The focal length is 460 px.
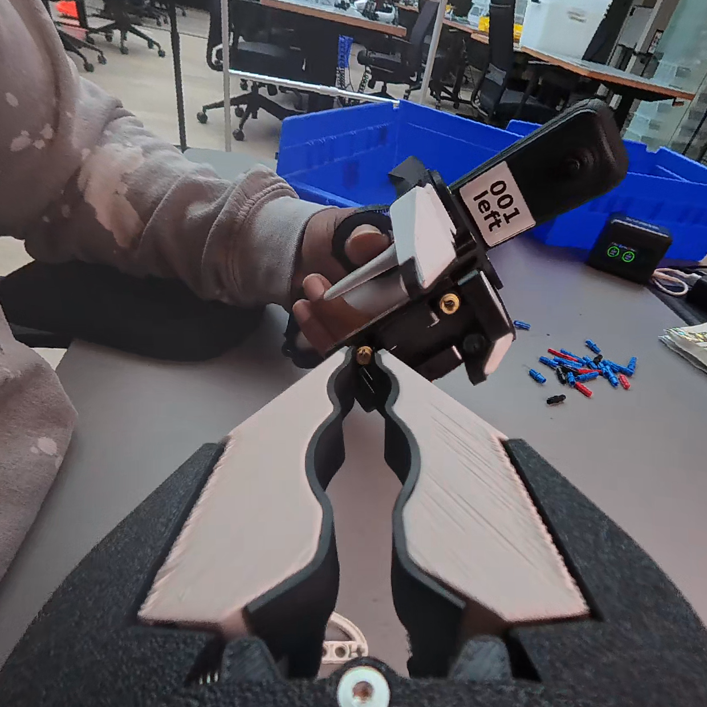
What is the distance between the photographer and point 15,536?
0.197m

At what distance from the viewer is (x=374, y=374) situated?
0.424ft

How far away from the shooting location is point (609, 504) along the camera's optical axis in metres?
0.273

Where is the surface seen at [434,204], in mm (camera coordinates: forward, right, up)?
(186, 32, 57)

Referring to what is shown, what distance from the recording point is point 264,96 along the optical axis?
11.570 ft

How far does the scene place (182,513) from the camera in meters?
0.078

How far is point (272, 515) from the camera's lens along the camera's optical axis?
0.077 metres

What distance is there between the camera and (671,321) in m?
0.499

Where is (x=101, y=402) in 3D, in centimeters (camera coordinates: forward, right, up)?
(28.0, -15.1, -3.1)

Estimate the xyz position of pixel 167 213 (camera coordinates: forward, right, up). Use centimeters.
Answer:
(32.1, -12.3, 9.0)

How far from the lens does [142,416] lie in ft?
0.902

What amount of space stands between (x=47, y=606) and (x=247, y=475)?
35 millimetres

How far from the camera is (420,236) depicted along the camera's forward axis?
0.507 feet
